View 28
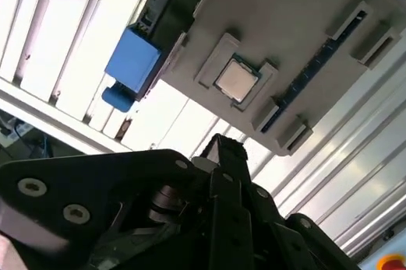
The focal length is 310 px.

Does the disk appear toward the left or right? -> left
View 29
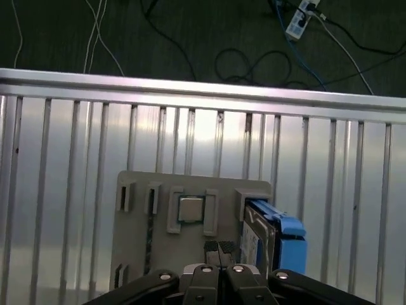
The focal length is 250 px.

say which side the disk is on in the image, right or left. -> right
